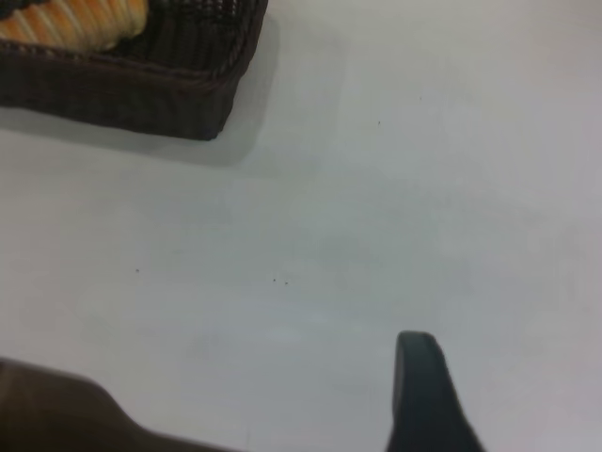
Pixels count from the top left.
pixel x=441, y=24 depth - 59.8 centimeters
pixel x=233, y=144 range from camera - 51.1 centimeters
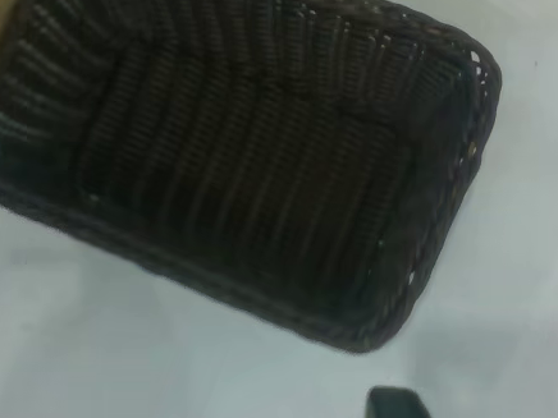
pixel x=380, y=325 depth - 43.2 centimeters
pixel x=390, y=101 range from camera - 53.0 centimeters
